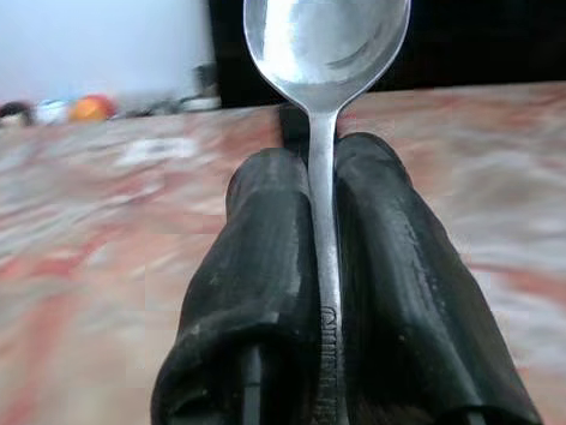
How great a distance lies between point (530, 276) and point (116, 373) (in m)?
0.26

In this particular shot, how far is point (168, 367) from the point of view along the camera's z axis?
0.07 m

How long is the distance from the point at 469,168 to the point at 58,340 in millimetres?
396

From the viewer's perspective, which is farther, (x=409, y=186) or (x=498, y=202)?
(x=498, y=202)

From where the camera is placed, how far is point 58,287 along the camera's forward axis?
1.186 ft

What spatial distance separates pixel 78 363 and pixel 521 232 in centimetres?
31.9

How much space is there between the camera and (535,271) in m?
0.32

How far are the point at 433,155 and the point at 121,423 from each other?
0.42 m

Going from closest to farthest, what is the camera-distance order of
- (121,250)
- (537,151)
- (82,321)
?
(82,321) → (121,250) → (537,151)

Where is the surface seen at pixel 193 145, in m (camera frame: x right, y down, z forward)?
(-0.123, -0.091, 0.675)

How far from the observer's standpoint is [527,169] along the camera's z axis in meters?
0.47

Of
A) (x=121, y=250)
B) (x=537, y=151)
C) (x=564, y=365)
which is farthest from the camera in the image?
(x=537, y=151)

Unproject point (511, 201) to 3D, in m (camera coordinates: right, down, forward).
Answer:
(0.199, -0.010, 0.416)

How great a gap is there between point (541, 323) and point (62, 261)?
34.9cm

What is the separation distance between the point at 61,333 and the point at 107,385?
66 millimetres

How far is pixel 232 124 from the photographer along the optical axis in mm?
783

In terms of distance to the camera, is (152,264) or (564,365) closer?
(564,365)

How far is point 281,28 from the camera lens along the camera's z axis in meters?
0.12

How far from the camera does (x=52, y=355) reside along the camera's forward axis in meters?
0.29

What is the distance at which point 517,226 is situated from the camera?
37.4 centimetres

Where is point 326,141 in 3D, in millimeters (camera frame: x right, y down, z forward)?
(9, -15, 104)

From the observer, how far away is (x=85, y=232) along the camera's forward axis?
1.454 feet
